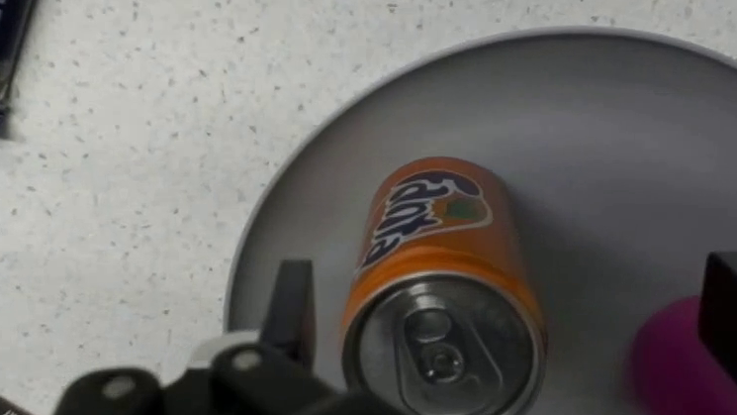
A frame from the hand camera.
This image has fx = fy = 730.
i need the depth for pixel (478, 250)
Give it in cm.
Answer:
19.8
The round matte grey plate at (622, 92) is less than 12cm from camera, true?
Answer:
no
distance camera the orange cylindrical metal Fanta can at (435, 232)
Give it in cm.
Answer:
20.7
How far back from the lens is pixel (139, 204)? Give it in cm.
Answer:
29.7
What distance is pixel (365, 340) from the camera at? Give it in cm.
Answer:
19.9
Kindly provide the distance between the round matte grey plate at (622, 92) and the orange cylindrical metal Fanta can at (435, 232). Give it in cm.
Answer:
10.9
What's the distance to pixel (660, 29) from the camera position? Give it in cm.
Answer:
26.0
